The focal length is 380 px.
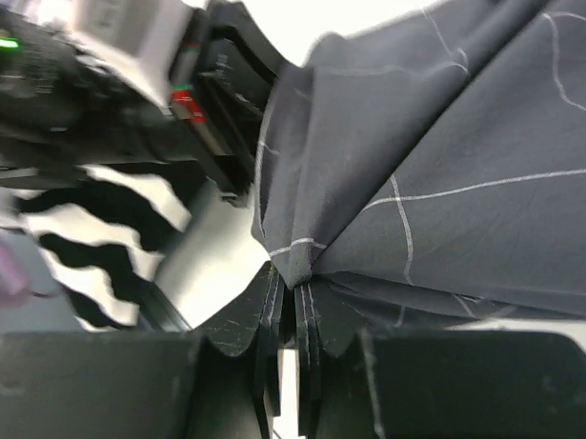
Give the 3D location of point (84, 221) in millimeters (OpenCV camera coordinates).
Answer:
(-274, 2, 487)

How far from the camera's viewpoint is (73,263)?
504mm

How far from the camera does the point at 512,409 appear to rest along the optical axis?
2.9cm

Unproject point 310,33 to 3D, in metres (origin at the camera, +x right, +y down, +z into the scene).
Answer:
(0.024, -0.256, 0.512)

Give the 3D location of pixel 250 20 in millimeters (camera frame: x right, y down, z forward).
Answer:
(-21, -99, 185)

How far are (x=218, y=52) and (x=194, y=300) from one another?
0.46 m

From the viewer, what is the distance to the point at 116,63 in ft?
0.51

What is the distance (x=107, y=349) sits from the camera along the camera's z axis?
0.107ft

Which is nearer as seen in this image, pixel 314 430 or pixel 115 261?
pixel 314 430

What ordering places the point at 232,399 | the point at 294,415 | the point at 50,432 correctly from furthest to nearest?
the point at 294,415, the point at 232,399, the point at 50,432

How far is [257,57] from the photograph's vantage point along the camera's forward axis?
185 mm

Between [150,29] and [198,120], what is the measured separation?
42 millimetres

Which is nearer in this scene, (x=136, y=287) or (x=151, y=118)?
(x=151, y=118)

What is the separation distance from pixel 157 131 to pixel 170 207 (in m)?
0.28

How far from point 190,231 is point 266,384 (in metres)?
0.54

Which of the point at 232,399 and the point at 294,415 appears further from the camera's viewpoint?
the point at 294,415

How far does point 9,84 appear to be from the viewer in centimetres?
16.8

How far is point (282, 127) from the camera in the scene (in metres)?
0.19

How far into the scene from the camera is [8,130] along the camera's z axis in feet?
0.64

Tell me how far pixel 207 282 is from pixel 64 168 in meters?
0.34

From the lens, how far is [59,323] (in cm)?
73.1

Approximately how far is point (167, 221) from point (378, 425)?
486 mm

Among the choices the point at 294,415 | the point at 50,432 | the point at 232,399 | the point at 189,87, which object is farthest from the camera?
the point at 294,415
